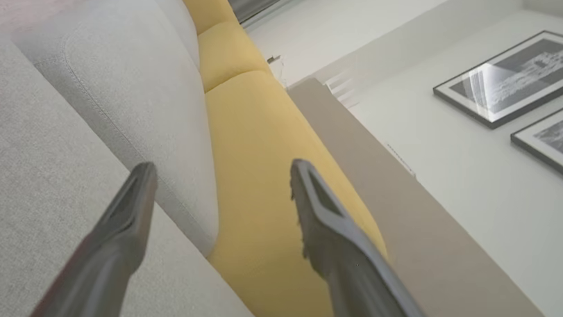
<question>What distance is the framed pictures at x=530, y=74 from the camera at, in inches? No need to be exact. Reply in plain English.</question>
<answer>The camera is separated from the framed pictures at x=530, y=74 by 66 in.</answer>
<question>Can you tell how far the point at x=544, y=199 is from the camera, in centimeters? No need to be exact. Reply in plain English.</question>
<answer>The depth of the point at x=544, y=199 is 127 cm.</answer>
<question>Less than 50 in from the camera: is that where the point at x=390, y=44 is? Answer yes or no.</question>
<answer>No</answer>
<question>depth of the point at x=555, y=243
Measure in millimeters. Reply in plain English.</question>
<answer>The estimated depth of the point at x=555, y=243 from the camera is 1154 mm.</answer>
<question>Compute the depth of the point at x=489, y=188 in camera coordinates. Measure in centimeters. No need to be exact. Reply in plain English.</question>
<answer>The point at x=489, y=188 lies at roughly 137 cm from the camera.</answer>
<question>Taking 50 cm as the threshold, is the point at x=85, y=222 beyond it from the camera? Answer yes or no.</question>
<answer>No</answer>
